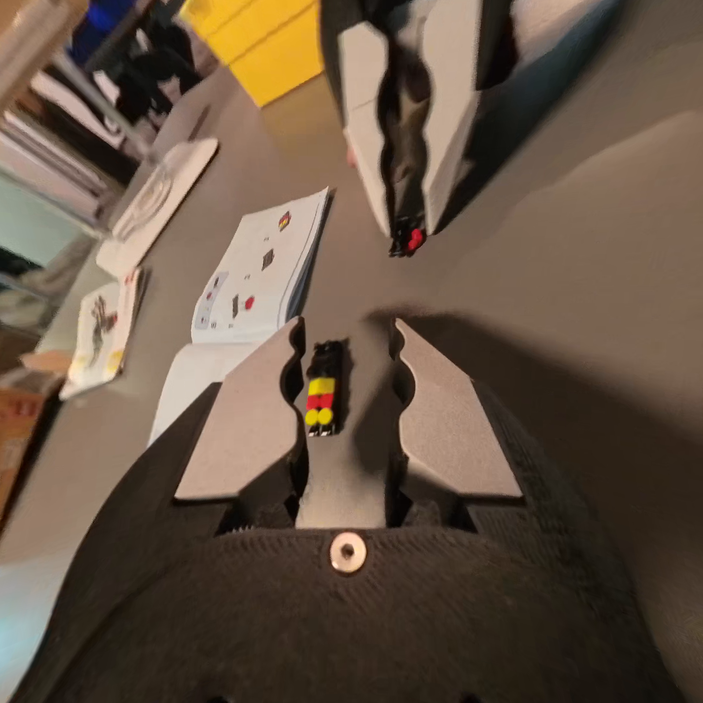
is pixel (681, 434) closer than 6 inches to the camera Yep.
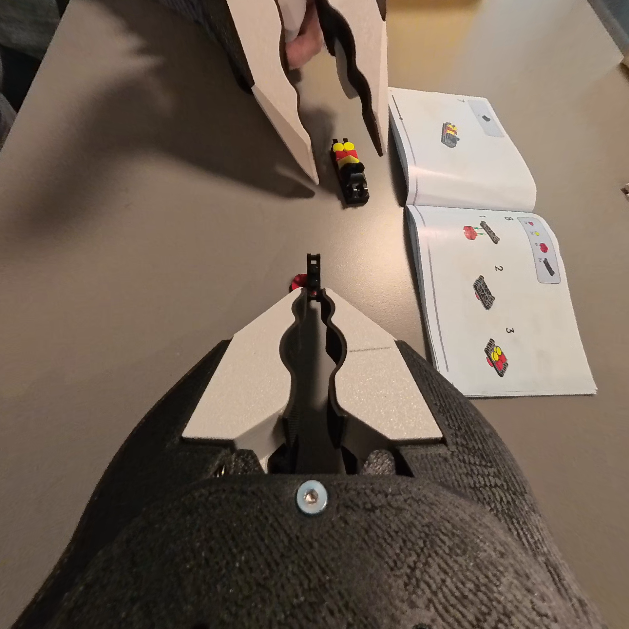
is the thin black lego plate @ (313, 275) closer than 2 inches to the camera Nope.
